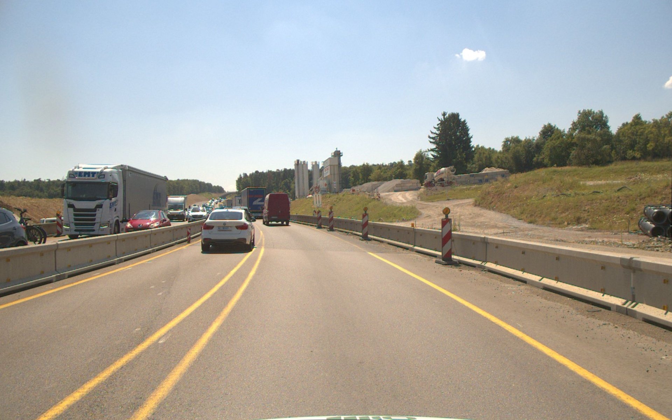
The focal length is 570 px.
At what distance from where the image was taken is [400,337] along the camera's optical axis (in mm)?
6745

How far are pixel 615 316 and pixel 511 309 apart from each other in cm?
141

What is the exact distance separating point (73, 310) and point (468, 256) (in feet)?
32.6

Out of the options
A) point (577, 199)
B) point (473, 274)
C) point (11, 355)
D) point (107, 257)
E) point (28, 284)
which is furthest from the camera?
point (577, 199)

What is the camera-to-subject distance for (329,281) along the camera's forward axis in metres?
12.0

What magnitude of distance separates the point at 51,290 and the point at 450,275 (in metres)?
8.28

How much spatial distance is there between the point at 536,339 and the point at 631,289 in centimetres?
253

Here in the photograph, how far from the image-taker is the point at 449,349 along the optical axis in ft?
20.3

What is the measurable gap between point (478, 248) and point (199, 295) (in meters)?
7.57

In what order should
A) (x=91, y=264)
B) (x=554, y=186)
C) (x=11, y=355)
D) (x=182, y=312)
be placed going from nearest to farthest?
(x=11, y=355), (x=182, y=312), (x=91, y=264), (x=554, y=186)

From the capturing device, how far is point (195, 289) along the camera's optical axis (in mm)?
11054

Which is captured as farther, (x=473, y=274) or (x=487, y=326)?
(x=473, y=274)

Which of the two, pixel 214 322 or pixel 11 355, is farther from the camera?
pixel 214 322

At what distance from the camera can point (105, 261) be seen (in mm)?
15323

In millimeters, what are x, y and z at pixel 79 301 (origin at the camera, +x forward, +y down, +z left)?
(9728, 1552, 4511)

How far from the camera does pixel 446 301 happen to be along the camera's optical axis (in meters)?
9.26

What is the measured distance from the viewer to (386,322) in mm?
7640

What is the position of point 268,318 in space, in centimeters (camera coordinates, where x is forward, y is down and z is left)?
(807, 152, 105)

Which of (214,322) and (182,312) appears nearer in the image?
(214,322)

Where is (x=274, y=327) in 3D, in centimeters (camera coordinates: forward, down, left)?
(738, 150, 87)

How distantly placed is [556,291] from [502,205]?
44389mm

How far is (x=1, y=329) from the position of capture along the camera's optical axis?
24.4 ft

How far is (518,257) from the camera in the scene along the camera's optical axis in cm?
1210
